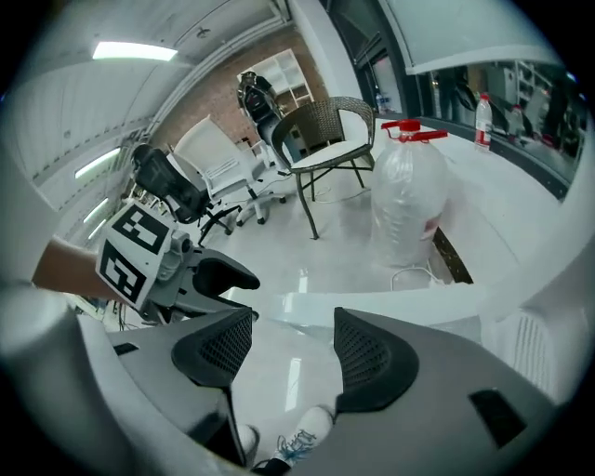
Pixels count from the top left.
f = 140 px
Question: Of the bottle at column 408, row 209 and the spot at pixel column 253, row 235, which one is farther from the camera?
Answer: spot at pixel column 253, row 235

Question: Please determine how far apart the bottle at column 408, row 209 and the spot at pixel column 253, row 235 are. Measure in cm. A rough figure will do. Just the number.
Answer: 106

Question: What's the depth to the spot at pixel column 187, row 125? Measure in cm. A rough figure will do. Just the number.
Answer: 218

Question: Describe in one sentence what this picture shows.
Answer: A fisheye view from a gripper shows an indoor room with several chairs, a large clear plastic jug with a red cap, and another gripper with black-and-white markers on the left.

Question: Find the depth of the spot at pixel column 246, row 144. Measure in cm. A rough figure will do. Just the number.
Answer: 250

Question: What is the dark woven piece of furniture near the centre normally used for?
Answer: Sitting on

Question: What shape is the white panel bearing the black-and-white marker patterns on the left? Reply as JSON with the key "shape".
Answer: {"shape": "rectangular"}

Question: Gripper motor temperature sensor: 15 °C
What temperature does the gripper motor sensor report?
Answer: The gripper motor sensor reports 15 °C.

